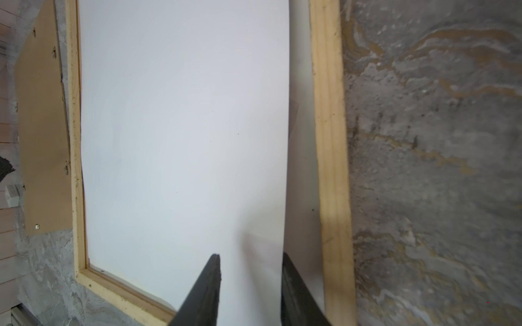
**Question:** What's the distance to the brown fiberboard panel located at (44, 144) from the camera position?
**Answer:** Around 36.5 cm.

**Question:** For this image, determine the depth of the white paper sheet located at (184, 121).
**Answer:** Around 13.8 cm.

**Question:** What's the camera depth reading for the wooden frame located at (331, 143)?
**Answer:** Around 9.3 cm.

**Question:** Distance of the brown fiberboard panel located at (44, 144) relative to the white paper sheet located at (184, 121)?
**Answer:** Around 42.8 cm.

